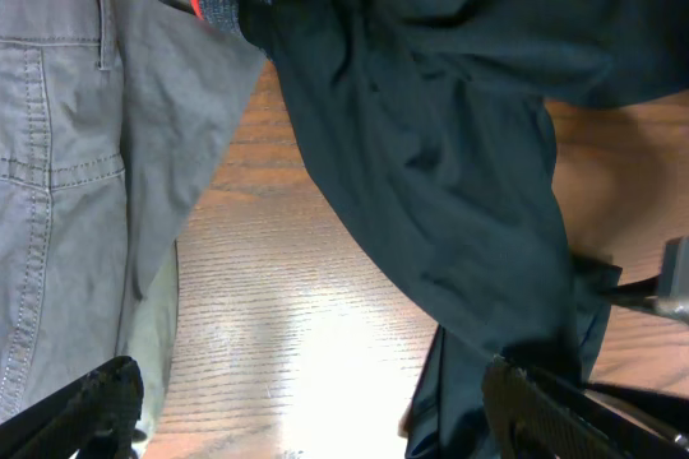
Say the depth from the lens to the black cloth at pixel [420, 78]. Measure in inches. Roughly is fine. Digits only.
11
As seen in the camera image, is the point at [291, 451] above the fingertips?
no
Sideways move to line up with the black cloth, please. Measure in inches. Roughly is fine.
right by 3
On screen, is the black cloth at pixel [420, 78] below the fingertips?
no
